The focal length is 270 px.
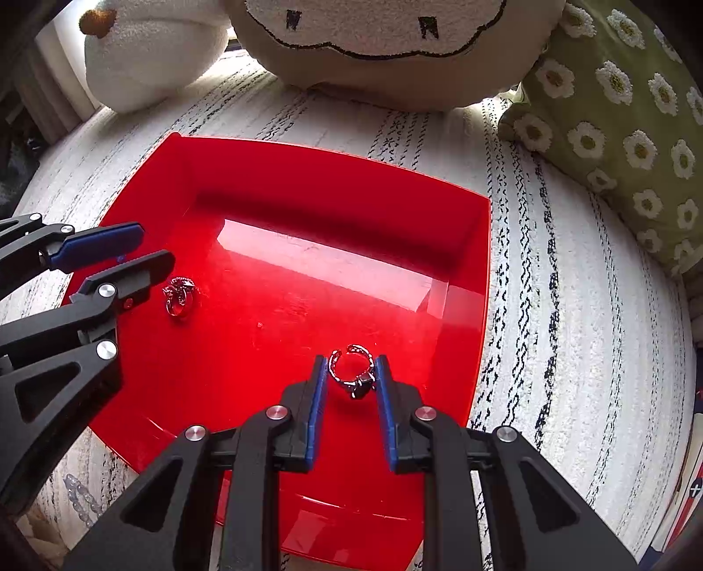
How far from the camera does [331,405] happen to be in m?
0.129

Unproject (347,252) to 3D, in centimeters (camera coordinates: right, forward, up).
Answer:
(-0.1, 16.2, 2.4)

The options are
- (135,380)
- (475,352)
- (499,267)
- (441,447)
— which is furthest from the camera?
(499,267)

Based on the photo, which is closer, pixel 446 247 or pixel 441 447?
pixel 441 447

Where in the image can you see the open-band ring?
(351, 371)

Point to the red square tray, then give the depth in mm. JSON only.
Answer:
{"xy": [479, 272], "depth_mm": 113}

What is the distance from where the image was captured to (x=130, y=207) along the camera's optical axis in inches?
4.62

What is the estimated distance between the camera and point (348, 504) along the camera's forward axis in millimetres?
109

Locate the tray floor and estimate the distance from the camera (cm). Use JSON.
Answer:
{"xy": [252, 366], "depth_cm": 13.5}

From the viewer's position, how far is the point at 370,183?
0.135 metres

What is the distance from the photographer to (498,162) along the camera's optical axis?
0.209 meters

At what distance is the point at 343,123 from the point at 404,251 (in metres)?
0.148

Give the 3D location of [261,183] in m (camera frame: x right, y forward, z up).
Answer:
(-0.055, 0.154, 0.068)

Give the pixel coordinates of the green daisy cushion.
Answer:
(614,123)

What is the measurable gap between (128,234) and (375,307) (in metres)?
0.143

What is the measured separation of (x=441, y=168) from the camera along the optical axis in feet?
0.649

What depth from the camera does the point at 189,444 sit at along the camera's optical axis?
0.057 metres

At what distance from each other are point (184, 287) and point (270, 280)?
2.22 inches

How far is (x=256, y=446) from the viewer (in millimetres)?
60

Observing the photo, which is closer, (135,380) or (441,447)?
(441,447)

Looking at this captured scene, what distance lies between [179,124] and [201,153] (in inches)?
6.60
